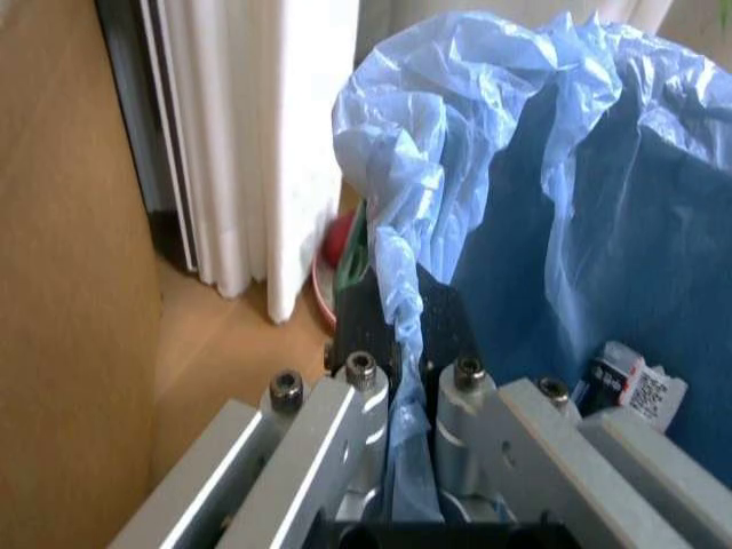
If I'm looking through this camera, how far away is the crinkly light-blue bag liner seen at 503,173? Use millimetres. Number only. 168
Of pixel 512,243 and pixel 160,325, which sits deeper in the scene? pixel 160,325
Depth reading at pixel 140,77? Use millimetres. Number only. 469
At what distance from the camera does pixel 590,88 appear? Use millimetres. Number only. 135
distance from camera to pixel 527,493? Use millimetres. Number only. 72
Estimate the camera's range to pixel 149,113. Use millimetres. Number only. 499
